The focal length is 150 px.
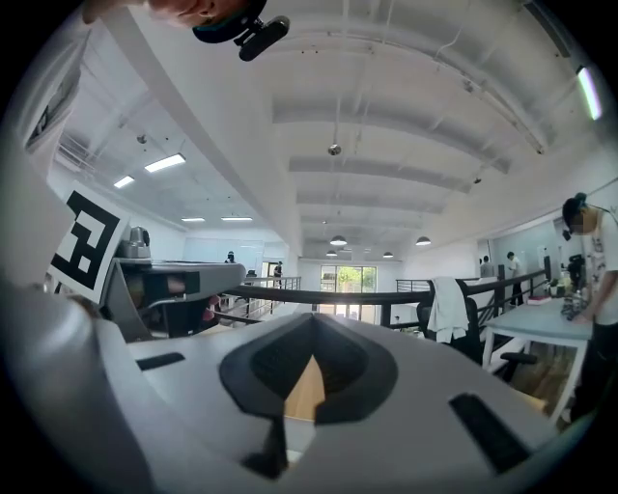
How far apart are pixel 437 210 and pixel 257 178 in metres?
6.135

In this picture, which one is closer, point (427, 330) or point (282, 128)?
point (427, 330)

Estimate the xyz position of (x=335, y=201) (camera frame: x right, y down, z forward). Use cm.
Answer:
(82.8, -146.8, 500.1)

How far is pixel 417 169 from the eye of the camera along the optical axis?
307.9 centimetres

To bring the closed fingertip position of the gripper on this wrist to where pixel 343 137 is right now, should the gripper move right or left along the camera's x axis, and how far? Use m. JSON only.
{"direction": "right", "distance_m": 0.643}

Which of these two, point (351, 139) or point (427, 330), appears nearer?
point (427, 330)

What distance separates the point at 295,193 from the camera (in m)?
4.909

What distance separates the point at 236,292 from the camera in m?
0.939

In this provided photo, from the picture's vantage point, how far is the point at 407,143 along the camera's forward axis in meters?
2.385

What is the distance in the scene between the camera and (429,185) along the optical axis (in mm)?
3527

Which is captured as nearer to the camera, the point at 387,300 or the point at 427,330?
the point at 427,330

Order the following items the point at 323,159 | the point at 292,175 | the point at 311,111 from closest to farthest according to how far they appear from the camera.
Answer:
1. the point at 311,111
2. the point at 323,159
3. the point at 292,175

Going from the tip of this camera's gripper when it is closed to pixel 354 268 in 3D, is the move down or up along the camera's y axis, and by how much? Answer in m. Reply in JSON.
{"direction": "down", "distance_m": 1.263}

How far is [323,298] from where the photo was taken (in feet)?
3.018

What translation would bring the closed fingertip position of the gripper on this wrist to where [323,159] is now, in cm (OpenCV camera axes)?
(27.2, -209.9, 318.1)

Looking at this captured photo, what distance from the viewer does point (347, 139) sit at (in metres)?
2.599

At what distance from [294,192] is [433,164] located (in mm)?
4137

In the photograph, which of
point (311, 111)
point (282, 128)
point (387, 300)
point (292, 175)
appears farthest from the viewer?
point (292, 175)

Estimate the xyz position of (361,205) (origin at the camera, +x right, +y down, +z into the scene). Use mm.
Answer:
(1753, -1295, 4912)

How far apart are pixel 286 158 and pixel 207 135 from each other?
258.9 cm

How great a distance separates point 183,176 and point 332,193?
16.652 feet

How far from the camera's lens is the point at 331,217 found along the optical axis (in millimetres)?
6241

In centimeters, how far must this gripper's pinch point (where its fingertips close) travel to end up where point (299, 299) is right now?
88.8

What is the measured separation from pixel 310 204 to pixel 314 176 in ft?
4.246

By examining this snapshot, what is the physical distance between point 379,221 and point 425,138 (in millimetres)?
4248

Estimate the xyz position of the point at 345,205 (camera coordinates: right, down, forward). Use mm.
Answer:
(1170, -1330, 4984)

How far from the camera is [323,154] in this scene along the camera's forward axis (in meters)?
3.125
